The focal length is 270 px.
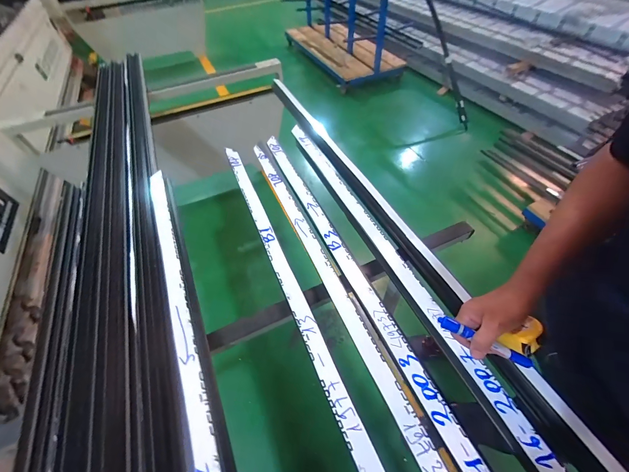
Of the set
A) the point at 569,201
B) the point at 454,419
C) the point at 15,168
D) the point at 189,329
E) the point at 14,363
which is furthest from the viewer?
the point at 15,168

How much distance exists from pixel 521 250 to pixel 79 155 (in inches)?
111.26

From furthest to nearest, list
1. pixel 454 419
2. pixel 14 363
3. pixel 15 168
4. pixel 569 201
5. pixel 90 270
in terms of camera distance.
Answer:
pixel 15 168, pixel 14 363, pixel 90 270, pixel 454 419, pixel 569 201

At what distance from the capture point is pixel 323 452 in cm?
109.1

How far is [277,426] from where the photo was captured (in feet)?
3.682

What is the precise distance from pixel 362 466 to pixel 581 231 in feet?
1.615

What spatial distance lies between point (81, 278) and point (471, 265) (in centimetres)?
161.7

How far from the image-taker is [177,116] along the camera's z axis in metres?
1.791

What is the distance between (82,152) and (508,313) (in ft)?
7.682

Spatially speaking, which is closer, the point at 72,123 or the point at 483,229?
the point at 483,229

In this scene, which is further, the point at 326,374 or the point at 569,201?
the point at 326,374

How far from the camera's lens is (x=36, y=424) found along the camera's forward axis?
1.737ft

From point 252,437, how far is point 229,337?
68.6 cm

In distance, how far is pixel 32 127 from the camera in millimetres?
1543

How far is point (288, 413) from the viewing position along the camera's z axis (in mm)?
1171

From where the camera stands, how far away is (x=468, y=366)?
0.526m

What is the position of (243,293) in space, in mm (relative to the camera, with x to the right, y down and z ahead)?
(-415, 338, 1563)

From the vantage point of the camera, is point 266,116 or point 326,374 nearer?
point 326,374

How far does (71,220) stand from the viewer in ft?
2.952

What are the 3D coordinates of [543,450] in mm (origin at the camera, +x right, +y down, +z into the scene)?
(379, 356, 443)

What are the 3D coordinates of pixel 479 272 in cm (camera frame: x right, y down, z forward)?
(85.8, 19.1, 138.9)

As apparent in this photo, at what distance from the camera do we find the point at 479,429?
1.058m

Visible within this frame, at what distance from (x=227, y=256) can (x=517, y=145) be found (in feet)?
7.104
